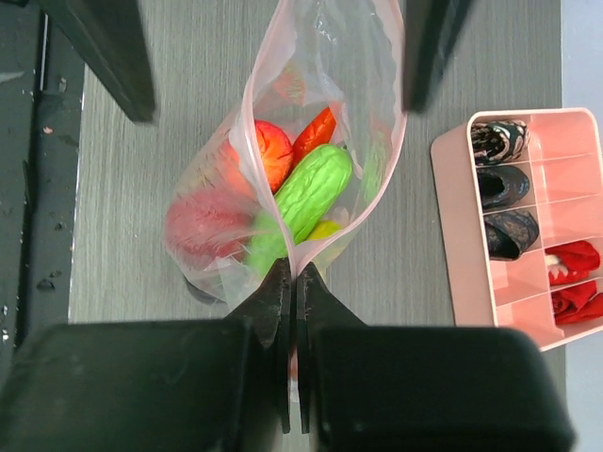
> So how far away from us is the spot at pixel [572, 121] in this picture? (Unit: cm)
From where the picture was taken, the spot at pixel [572, 121] is about 51.6 cm away.
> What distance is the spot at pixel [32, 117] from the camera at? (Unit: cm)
In this image, the depth of the spot at pixel [32, 117] is roughly 35.8 cm.
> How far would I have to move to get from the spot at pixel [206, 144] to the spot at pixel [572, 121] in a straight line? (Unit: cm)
Measured point to point, the spot at pixel [206, 144] and the spot at pixel [572, 121] are 50.2 cm apart.
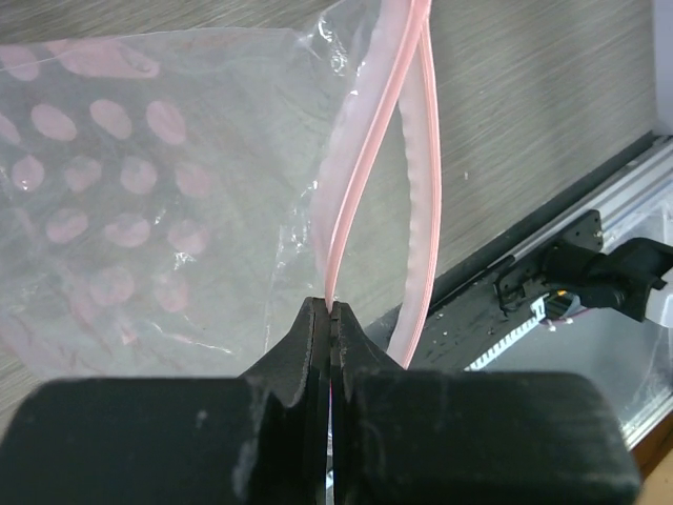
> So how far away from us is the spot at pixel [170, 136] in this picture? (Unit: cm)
From where the picture was taken, the spot at pixel [170, 136] is about 32.9 cm away.
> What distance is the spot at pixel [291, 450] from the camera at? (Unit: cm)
In this image, the depth of the spot at pixel [291, 450] is roughly 5.3 cm.
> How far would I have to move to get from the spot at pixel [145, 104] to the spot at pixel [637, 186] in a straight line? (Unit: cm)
Measured point to point, the spot at pixel [145, 104] and the spot at pixel [637, 186] are 66.9 cm apart.
